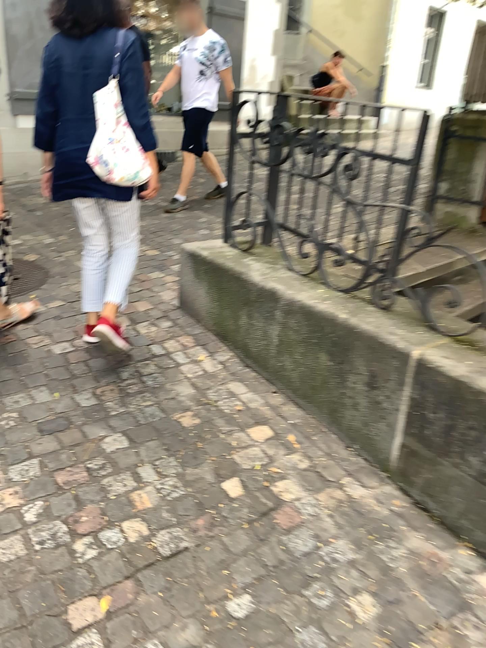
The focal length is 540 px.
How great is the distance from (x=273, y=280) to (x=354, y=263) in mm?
416

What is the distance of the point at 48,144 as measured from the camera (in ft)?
7.67

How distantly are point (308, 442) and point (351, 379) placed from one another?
1.07 ft

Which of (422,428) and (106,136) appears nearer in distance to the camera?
(422,428)

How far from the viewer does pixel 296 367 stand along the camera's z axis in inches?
95.2

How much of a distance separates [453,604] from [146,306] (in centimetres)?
213

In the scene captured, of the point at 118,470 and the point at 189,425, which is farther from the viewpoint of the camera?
the point at 189,425

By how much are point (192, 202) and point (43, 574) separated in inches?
152

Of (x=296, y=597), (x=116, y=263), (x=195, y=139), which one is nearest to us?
(x=296, y=597)

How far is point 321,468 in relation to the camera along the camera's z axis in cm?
209

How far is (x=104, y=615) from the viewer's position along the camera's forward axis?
146 cm

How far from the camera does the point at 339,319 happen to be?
2137 mm

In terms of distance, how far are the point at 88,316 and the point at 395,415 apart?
1468mm

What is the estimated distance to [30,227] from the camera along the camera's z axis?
13.9 feet

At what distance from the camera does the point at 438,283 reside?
2139 millimetres

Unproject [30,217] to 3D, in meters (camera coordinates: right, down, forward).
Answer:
(-1.75, -0.82, 4.46)

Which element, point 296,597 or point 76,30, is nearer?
point 296,597

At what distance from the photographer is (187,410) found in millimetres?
2330

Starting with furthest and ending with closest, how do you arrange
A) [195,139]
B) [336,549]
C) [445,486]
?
[195,139] → [445,486] → [336,549]

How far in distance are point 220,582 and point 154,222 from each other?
11.0ft

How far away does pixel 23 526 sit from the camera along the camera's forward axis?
1.68m

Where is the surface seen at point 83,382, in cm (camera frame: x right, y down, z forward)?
(-71, 29, 243)

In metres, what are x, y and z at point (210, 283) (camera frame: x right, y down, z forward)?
(-0.17, -0.18, 2.89)
